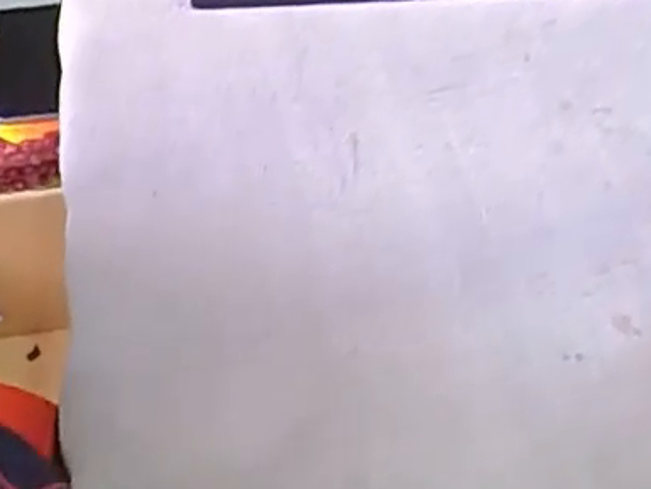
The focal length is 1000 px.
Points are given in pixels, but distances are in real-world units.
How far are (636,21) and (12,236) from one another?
21.71 inches

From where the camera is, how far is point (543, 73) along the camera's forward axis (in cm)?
36.5

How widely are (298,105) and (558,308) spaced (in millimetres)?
115

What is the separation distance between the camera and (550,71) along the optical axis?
1.203 ft

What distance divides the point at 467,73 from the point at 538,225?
0.249 feet

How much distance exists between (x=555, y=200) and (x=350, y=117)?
0.074 m

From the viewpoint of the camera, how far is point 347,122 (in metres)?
0.349

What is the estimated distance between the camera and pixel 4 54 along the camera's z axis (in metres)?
0.967

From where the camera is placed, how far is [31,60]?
96.6 centimetres

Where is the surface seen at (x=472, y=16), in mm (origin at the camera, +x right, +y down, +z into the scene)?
(57, -90, 398)

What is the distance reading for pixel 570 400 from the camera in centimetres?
28.3

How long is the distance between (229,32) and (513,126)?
11.2cm

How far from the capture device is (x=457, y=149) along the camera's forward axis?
0.342m

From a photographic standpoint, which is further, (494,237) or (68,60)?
(68,60)

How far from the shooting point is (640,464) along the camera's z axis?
275 mm

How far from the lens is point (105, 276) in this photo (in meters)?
0.310

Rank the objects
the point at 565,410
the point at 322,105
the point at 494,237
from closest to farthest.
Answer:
the point at 565,410 < the point at 494,237 < the point at 322,105

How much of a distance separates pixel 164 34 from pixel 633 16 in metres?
0.183

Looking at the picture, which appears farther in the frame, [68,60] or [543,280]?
[68,60]

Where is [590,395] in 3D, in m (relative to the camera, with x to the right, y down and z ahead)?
(0.073, 0.042, 0.285)

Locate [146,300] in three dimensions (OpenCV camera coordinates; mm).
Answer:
(-55, 17, 304)

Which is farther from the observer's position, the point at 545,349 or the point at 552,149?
the point at 552,149

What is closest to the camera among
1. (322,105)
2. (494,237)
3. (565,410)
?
(565,410)
